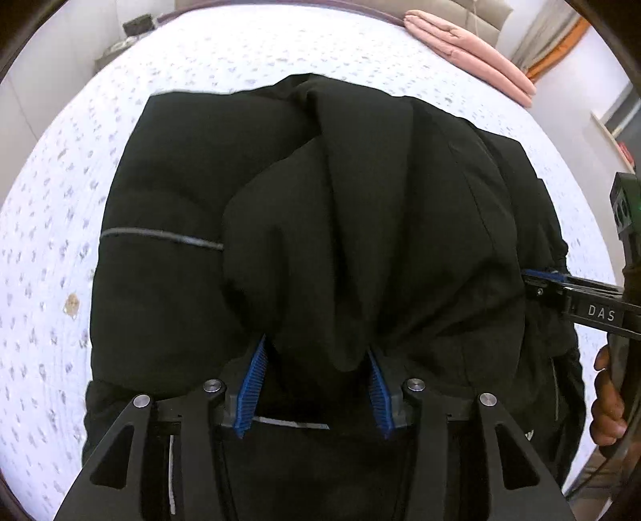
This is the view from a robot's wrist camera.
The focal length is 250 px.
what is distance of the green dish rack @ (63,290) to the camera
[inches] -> There isn't a green dish rack in this view.
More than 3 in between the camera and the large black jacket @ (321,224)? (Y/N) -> Y.
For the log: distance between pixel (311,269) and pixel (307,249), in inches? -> ~0.3 in
